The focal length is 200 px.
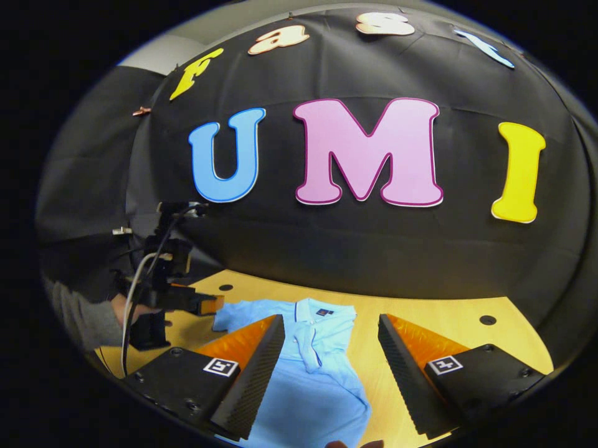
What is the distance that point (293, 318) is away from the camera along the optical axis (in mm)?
455

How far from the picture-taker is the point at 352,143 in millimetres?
403

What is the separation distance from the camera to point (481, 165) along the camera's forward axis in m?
0.293

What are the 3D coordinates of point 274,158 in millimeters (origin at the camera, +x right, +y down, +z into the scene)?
(-67, -187, 483)

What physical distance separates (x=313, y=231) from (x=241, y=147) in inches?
12.67

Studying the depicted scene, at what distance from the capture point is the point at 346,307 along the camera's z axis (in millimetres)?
495

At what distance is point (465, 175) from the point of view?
12.73 inches

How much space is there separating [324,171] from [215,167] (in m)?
0.331

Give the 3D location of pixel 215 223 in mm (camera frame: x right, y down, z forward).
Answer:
(-296, -5, 664)

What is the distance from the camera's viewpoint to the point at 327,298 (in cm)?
55.0

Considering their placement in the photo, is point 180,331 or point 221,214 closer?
point 180,331

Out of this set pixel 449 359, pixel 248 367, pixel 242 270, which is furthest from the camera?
pixel 242 270

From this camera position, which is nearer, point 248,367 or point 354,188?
point 248,367

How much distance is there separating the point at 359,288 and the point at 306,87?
645 mm

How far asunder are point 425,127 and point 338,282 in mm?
530

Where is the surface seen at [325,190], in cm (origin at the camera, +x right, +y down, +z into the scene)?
(6.2, -9.0, 46.5)

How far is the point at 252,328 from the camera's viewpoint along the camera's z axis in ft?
0.390

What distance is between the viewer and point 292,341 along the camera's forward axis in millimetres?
360

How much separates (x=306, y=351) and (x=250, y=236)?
421mm

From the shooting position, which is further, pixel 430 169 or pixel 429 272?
pixel 429 272

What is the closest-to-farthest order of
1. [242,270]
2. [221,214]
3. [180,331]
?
[180,331]
[221,214]
[242,270]

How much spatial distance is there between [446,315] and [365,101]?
0.642 m

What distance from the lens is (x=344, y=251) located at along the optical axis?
510 mm
